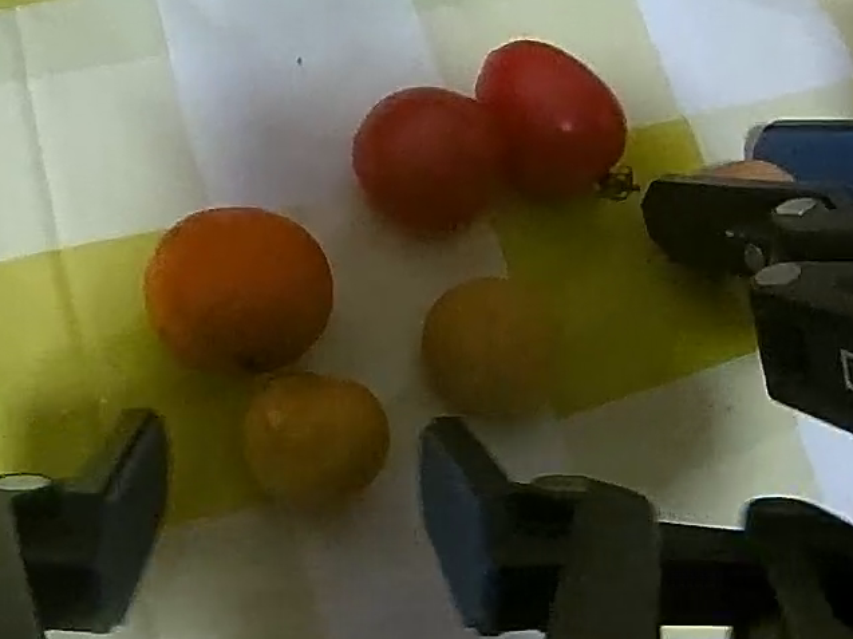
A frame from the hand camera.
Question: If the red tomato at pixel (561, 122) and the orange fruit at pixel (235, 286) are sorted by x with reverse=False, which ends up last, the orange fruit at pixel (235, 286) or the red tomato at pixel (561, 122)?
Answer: The red tomato.

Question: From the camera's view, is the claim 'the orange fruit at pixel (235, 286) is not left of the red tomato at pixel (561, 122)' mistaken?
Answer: Yes.

